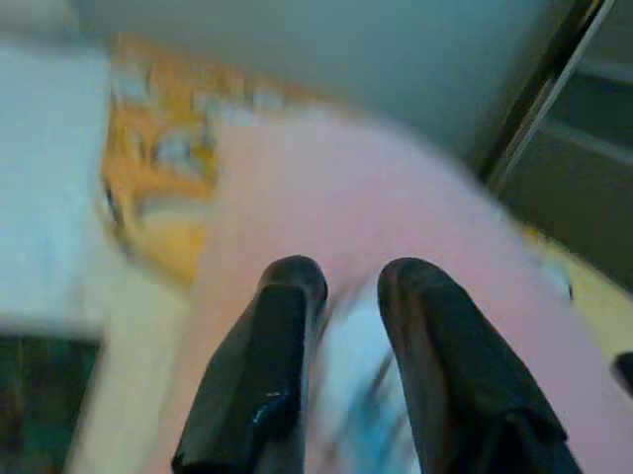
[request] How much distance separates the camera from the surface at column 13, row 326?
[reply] It's roughly 23.7 centimeters from the lens.
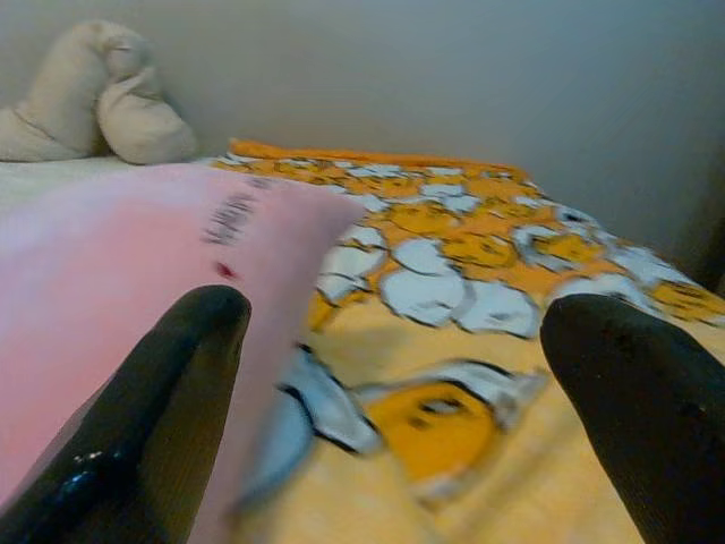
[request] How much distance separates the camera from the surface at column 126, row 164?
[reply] It's roughly 108.2 centimeters from the lens.
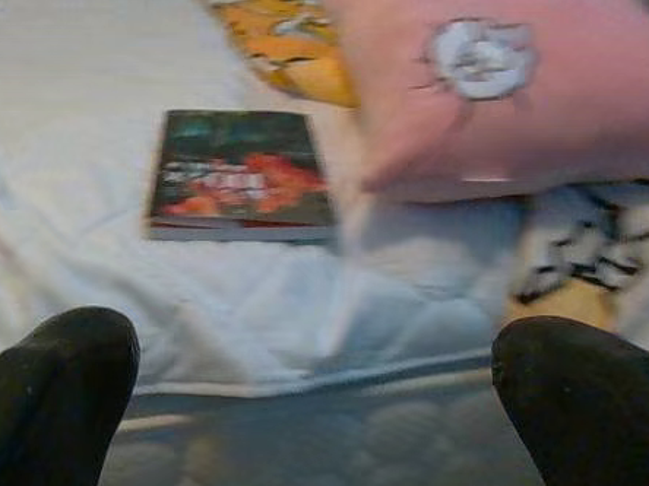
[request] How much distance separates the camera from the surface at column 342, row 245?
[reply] It's roughly 46.6 centimeters from the lens.
